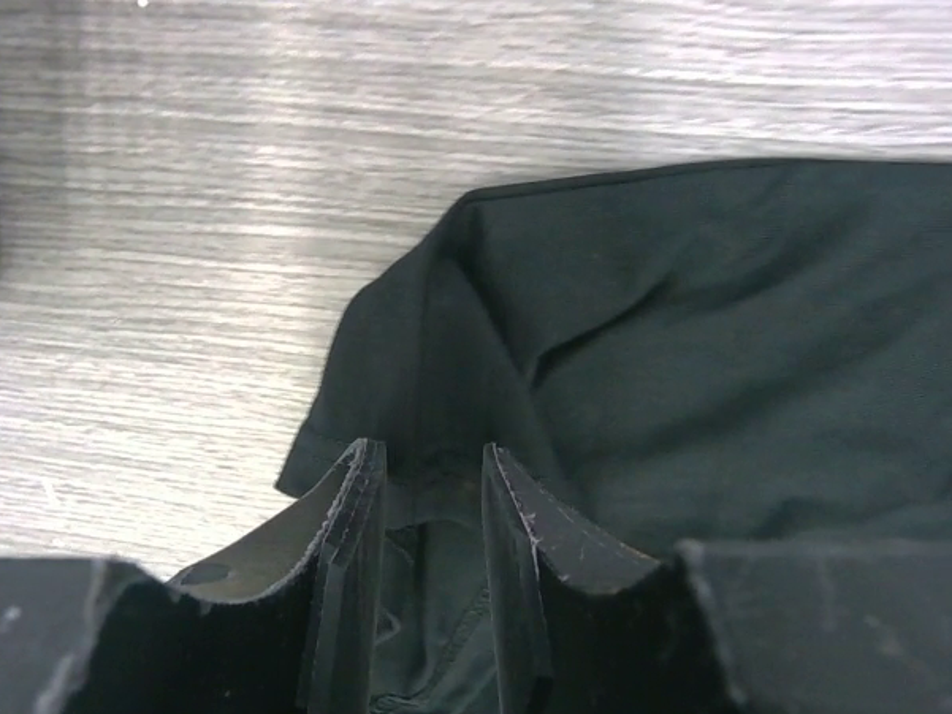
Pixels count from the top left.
from the fingertips, is the black cloth seen at (707,347) under 20 cm away
Yes
